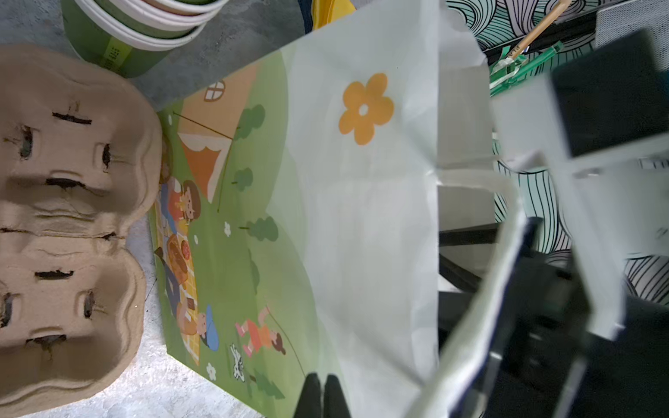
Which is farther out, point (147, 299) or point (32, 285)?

point (147, 299)

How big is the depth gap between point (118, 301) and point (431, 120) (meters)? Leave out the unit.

0.115

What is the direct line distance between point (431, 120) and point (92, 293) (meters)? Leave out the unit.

0.274

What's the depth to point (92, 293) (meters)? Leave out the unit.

0.221

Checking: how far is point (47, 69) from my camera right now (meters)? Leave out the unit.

0.174

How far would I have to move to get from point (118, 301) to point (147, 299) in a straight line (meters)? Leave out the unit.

0.068

